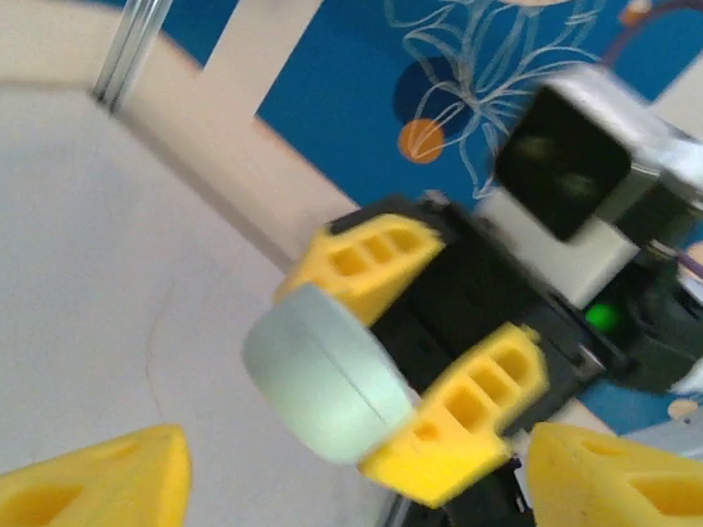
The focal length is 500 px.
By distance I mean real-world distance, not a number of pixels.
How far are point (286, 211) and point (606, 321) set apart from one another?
0.59 meters

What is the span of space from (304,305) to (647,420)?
72.9 centimetres

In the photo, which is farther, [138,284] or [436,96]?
[436,96]

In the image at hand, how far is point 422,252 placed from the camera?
166 millimetres

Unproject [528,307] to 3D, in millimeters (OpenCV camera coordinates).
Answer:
(62, 15, 175)

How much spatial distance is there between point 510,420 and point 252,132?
2.336ft

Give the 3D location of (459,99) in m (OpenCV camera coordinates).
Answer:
(0.141, -0.215, 0.657)

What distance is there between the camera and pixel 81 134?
685 millimetres

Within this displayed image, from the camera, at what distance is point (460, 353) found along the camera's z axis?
0.637ft

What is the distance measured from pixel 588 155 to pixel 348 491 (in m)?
0.46

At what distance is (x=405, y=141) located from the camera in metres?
0.70

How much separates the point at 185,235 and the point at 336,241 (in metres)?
0.55

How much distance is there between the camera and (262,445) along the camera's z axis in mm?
491

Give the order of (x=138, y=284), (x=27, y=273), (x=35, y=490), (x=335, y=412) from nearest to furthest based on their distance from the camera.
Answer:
(x=35, y=490) → (x=335, y=412) → (x=27, y=273) → (x=138, y=284)

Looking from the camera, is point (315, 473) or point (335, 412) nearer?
point (335, 412)

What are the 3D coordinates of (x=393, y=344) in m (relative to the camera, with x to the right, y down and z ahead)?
(0.017, 0.034, 0.208)

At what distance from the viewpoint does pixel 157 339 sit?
50.8 centimetres

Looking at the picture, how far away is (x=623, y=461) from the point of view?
0.239 ft

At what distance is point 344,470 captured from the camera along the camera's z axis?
1.741 ft

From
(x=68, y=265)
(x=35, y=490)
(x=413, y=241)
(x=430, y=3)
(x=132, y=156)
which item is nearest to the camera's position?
(x=35, y=490)

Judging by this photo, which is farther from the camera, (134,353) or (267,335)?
(134,353)

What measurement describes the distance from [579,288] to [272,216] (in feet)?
2.17

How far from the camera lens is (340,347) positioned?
0.347 feet
